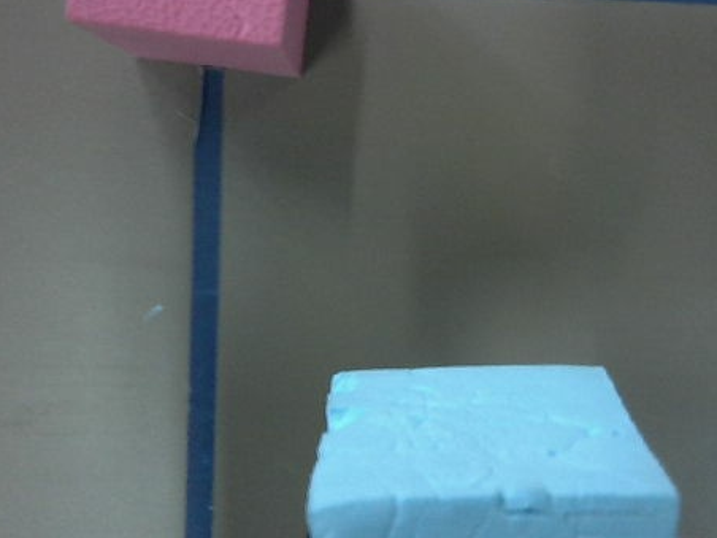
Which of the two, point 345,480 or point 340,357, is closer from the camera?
point 345,480

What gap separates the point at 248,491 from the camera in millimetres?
285

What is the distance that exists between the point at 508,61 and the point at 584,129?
0.125 ft

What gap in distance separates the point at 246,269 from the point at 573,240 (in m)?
0.12

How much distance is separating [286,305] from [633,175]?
0.459 ft

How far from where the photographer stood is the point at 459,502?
11.4 cm

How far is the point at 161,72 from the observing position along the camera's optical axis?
0.27m

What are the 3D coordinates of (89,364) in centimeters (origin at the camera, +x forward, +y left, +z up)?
(28.0, 9.8, -3.5)

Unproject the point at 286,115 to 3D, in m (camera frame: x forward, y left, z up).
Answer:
(0.270, 0.026, 0.056)

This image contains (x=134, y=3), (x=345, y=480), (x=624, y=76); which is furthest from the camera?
(x=624, y=76)

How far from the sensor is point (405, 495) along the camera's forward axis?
115mm

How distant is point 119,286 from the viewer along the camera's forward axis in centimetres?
27.7

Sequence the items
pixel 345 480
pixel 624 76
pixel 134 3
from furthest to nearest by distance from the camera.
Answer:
pixel 624 76 > pixel 134 3 > pixel 345 480

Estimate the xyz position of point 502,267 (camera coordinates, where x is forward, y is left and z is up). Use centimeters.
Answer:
(27.5, -5.4, 0.1)

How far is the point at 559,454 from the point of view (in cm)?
12.3

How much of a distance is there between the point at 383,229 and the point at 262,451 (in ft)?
0.31

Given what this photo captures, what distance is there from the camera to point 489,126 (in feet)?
0.88

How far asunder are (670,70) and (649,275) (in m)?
0.08

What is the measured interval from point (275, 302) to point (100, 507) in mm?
101

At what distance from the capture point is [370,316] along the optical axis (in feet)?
0.91

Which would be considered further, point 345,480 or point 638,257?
point 638,257

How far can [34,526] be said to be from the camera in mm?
286

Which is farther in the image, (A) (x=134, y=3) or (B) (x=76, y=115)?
(B) (x=76, y=115)
